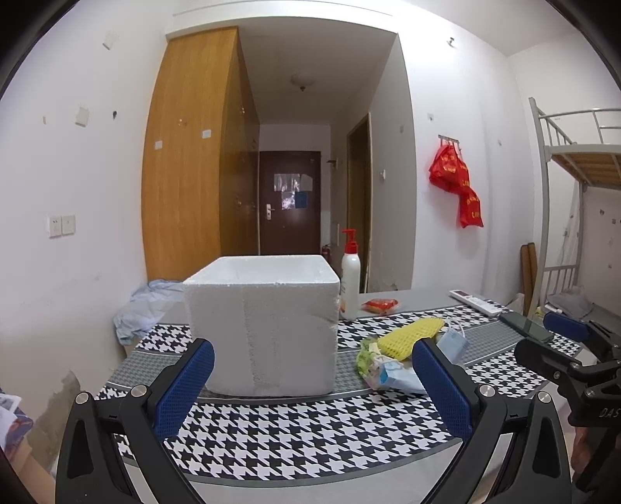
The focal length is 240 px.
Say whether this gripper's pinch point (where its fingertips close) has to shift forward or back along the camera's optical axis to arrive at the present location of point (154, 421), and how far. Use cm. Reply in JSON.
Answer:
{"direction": "back", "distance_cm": 7.6}

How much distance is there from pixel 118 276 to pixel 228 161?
1089 millimetres

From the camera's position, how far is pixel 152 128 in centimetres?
116.0

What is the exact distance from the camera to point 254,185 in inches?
127.57

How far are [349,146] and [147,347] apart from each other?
3.02m

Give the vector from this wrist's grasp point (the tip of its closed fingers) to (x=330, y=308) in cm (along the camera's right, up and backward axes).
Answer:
(2.0, -0.9, -13.0)

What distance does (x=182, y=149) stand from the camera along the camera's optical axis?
1.24 meters

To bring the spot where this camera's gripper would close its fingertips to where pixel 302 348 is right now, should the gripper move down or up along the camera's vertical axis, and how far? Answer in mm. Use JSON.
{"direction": "down", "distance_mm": 58}

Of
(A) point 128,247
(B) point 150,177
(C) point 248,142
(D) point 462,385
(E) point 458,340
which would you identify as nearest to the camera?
(D) point 462,385

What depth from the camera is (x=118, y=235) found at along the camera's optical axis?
1.04m

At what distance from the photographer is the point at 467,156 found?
4.556 ft

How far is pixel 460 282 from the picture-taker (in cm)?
160.6

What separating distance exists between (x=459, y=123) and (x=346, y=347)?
1.88 m

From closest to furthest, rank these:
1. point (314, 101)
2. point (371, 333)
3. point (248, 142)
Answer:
point (371, 333), point (248, 142), point (314, 101)

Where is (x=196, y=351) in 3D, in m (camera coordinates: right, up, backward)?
(-0.051, -0.036, -0.092)

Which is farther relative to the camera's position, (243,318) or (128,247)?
(128,247)

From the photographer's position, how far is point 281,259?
1.316ft

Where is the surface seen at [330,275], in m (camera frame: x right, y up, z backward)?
(0.021, -0.008, -0.279)

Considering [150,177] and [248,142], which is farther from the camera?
[248,142]

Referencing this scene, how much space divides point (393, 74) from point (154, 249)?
88.82 inches

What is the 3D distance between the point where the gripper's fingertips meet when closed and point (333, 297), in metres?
0.13

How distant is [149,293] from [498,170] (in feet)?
9.24

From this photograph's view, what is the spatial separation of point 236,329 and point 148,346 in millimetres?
274

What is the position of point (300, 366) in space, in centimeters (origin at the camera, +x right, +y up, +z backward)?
(-1.4, -11.7, -27.3)

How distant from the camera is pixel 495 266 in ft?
5.38

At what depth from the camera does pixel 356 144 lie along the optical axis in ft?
8.74

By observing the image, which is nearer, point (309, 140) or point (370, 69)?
point (370, 69)
